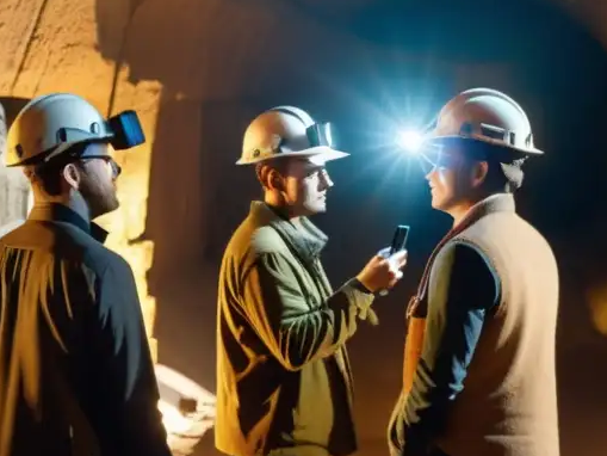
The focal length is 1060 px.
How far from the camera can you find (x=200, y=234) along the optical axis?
9.63 meters

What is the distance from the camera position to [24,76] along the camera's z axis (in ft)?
19.9

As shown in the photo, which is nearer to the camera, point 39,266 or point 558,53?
point 39,266

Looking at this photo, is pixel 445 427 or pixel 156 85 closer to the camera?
pixel 445 427

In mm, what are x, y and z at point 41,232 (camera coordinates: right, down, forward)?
(-704, 10, 2856)

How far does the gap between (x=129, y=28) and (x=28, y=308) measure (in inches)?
178

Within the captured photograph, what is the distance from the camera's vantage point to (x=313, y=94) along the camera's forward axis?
1260 cm

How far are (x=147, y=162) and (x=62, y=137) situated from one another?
4.86 meters

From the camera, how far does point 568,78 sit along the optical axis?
1563cm

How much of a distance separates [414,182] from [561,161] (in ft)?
9.07

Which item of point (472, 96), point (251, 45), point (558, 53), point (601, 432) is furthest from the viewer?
point (558, 53)

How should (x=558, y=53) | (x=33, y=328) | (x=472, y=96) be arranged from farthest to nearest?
(x=558, y=53) > (x=472, y=96) > (x=33, y=328)

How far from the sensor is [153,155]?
26.5 feet

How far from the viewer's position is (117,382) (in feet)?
9.14

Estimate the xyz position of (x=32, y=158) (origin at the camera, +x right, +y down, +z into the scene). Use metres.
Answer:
(-0.76, -0.20, 2.99)

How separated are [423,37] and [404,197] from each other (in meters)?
2.65

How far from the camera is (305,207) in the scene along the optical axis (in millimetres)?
3745

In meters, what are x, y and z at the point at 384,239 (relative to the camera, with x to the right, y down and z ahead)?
(0.98, 0.13, 12.97)

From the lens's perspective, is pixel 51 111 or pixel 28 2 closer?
pixel 51 111

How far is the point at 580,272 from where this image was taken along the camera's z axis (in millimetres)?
12447

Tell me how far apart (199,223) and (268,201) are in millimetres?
5891

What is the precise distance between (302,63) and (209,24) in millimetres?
3497

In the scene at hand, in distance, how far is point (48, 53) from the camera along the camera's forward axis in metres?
6.16
